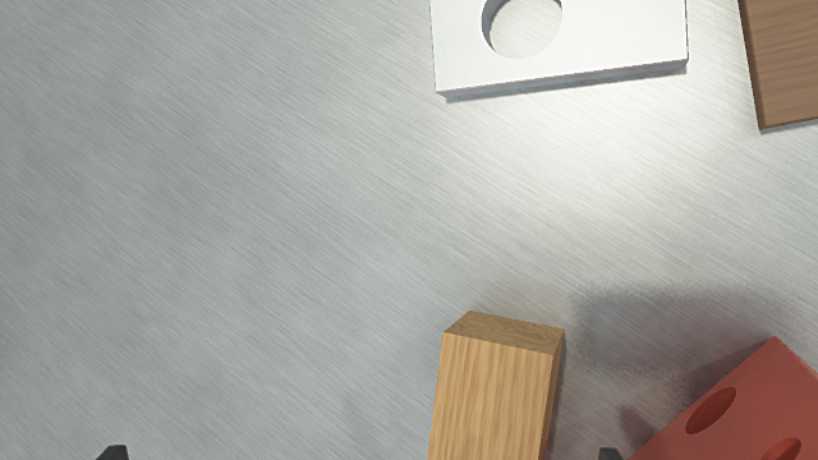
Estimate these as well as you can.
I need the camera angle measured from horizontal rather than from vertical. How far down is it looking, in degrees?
70
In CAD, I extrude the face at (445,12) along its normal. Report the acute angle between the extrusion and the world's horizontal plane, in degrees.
90
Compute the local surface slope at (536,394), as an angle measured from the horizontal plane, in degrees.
0
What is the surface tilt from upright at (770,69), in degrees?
90
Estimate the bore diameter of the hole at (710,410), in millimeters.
20
